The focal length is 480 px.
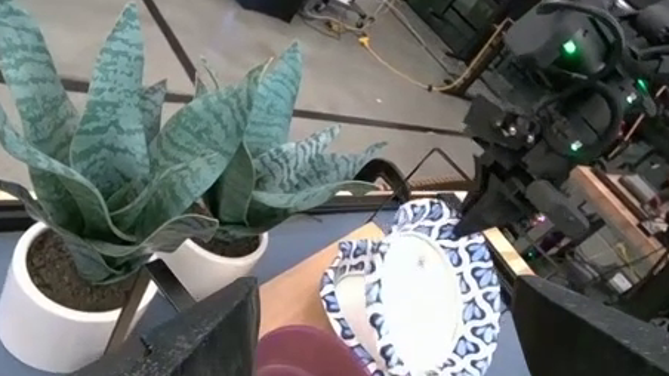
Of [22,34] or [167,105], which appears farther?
[167,105]

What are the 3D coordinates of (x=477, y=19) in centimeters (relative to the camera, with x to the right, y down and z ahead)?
(149.9, -175.2, 508.0)

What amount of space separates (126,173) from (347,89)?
11.894ft

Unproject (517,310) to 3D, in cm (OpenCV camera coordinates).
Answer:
(4.0, 2.7, 10.3)

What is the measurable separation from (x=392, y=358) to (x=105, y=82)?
0.963 feet

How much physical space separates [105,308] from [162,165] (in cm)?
10.8

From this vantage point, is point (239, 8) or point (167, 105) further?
point (239, 8)

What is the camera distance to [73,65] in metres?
2.167

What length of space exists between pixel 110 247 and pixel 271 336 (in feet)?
0.456

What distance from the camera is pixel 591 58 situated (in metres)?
0.374

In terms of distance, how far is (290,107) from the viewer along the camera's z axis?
443 mm

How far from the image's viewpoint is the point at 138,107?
29.7cm

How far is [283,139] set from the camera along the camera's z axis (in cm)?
43.8

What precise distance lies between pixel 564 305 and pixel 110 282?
0.324m

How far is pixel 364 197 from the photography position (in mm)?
786

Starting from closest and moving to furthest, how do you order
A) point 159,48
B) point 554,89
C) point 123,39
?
point 123,39 < point 554,89 < point 159,48

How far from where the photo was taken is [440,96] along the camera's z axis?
511.6 centimetres

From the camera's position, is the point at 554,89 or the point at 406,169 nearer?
the point at 554,89

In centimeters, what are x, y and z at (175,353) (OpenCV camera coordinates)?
(-2.3, 2.4, 6.8)

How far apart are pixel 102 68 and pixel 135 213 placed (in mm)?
90

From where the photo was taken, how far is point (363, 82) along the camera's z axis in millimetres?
4145

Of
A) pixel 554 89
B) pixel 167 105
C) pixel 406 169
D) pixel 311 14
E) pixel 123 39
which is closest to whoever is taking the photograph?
pixel 123 39

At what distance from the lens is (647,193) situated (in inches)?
95.52
